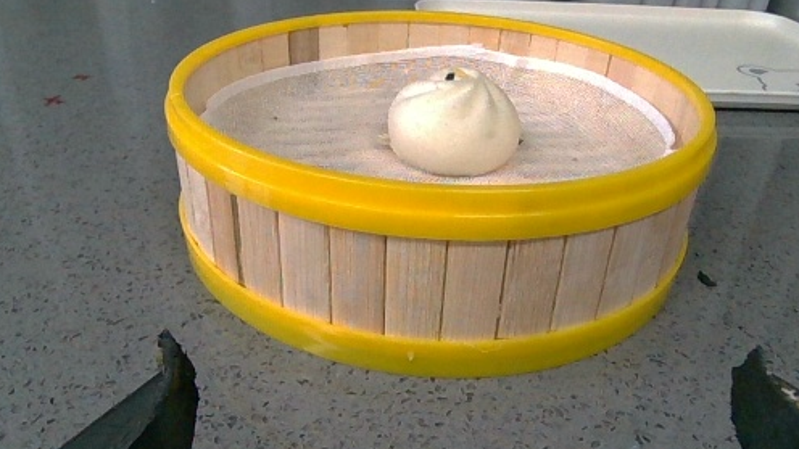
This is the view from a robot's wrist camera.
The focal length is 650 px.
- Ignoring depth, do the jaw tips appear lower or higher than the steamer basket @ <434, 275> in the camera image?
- Lower.
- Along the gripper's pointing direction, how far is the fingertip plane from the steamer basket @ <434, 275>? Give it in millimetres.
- Approximately 84 mm.
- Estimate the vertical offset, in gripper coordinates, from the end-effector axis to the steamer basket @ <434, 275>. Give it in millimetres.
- 32 mm down.
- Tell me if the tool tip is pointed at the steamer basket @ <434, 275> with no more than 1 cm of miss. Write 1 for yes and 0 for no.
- 0
